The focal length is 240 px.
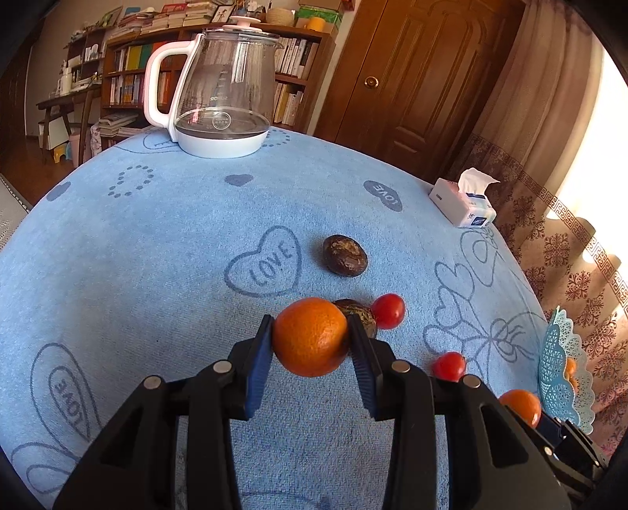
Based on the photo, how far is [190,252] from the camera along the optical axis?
17.7 cm

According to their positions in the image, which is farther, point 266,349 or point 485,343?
point 485,343

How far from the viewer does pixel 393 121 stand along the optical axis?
1.111m

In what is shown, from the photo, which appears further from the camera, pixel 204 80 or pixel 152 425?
pixel 204 80

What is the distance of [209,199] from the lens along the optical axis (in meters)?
0.224

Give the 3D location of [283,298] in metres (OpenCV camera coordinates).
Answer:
(-0.020, 0.029, 0.177)

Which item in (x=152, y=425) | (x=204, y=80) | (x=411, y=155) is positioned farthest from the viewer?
(x=411, y=155)

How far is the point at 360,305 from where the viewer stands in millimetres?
168

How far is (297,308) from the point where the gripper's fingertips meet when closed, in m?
0.028

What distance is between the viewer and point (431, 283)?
9.37 inches

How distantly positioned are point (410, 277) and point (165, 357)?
0.227m

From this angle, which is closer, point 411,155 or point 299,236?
point 299,236

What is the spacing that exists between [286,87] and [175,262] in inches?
44.16

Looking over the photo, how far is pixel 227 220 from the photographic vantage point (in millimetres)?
212

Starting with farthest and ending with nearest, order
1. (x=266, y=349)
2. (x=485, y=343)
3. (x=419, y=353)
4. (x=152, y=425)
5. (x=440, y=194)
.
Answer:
(x=440, y=194)
(x=485, y=343)
(x=419, y=353)
(x=266, y=349)
(x=152, y=425)

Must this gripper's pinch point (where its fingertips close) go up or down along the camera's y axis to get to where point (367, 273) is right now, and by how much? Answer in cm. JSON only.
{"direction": "up", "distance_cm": 2.2}

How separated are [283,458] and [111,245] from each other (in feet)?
0.659

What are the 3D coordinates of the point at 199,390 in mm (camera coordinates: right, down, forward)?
(-35, 42, 63)

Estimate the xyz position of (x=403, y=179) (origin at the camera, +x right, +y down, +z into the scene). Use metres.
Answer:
(0.176, -0.152, 0.421)

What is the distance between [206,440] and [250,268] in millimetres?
148

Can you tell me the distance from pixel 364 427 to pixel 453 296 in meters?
0.179

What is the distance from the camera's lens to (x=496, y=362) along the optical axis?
18.5 centimetres

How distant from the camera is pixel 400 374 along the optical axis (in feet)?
0.239

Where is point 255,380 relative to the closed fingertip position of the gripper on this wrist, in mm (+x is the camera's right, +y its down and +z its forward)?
(-20, 8, -54)

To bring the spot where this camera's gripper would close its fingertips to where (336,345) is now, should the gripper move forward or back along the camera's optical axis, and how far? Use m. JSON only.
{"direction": "back", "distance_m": 0.030}

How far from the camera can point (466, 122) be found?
98.8cm

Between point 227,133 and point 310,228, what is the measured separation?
0.173 meters
